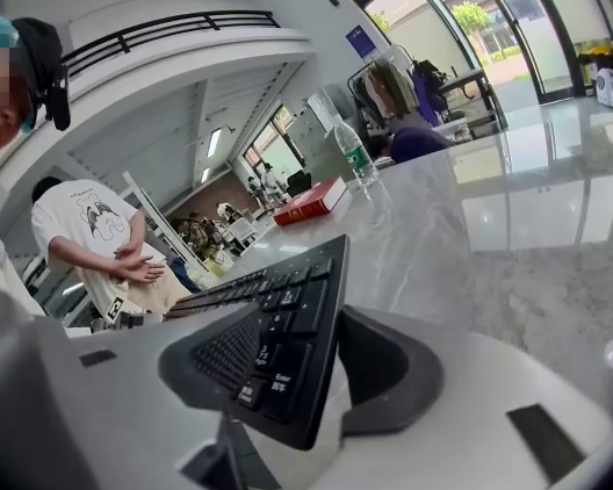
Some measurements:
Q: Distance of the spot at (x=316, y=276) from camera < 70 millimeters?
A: nope
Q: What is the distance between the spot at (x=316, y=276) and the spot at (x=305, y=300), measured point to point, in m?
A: approx. 0.017 meters
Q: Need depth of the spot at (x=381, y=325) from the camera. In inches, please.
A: approx. 3.2 inches
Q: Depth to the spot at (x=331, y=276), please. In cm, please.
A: approx. 11.5 centimeters
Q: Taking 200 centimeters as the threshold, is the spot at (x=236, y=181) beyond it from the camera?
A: yep
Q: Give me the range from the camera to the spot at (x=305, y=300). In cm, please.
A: approx. 11.3 centimeters
